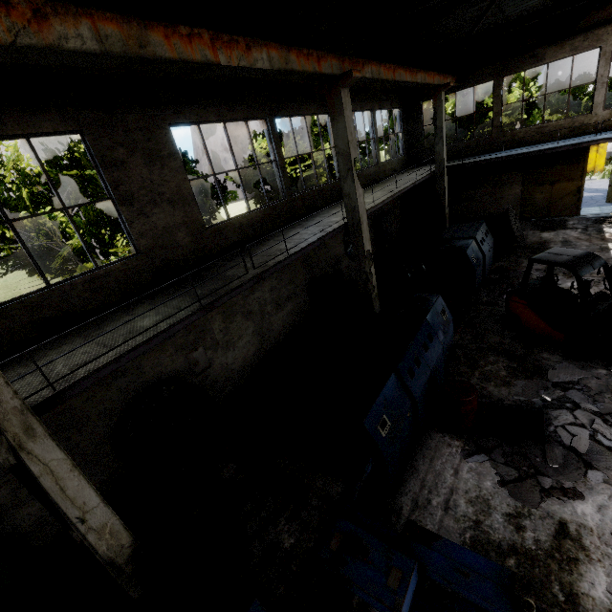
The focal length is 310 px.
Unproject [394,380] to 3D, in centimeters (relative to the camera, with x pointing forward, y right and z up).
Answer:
(635, 183, -154)

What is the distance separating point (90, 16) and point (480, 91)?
27.0m

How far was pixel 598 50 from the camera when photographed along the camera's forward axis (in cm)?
4547

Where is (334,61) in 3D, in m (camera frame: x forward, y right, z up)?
(7.66, 0.71, 6.12)

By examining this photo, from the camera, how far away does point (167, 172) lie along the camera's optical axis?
7594 millimetres

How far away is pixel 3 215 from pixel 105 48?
364 cm

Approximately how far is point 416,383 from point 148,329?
5.41 meters

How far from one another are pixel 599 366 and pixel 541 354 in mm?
1139

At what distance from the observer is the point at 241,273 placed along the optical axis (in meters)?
7.17

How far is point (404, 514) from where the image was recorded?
5.55 meters

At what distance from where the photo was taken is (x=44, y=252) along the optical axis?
1332 cm

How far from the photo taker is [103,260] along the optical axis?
1598cm

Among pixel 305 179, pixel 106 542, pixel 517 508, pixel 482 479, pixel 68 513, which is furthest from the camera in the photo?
pixel 305 179

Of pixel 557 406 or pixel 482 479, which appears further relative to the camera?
pixel 557 406

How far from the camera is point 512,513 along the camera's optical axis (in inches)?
205

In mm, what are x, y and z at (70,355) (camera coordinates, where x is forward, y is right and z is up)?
(5164, -3978, -831)

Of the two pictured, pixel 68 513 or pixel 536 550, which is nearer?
pixel 68 513

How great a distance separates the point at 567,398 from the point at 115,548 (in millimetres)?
9075

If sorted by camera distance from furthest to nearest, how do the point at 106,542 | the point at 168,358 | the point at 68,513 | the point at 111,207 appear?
the point at 111,207, the point at 168,358, the point at 106,542, the point at 68,513

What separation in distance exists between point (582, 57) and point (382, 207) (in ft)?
188

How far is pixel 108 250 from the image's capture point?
1489 centimetres

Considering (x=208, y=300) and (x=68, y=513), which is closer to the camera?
(x=68, y=513)

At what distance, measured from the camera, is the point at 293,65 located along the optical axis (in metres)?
6.51
